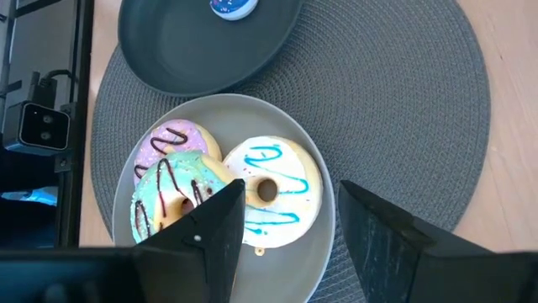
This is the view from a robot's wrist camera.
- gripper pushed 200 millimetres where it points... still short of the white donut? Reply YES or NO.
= NO
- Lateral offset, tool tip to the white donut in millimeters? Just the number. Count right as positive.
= -9
